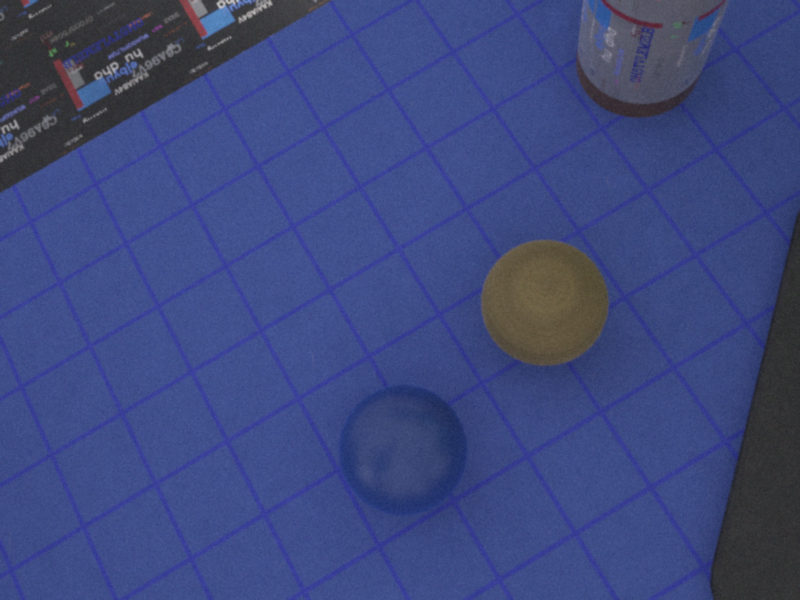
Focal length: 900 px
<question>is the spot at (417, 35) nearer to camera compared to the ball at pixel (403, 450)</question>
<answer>no</answer>
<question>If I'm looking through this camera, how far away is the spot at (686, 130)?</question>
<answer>approx. 17.6 inches</answer>
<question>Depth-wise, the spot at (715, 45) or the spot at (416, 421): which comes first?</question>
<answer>the spot at (416, 421)</answer>
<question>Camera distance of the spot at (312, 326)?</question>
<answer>approx. 17.5 inches</answer>
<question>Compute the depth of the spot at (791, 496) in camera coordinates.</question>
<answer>approx. 15.2 inches</answer>
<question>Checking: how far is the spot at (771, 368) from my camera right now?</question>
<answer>approx. 15.8 inches</answer>
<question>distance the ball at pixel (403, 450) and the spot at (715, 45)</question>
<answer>approx. 10.5 inches</answer>
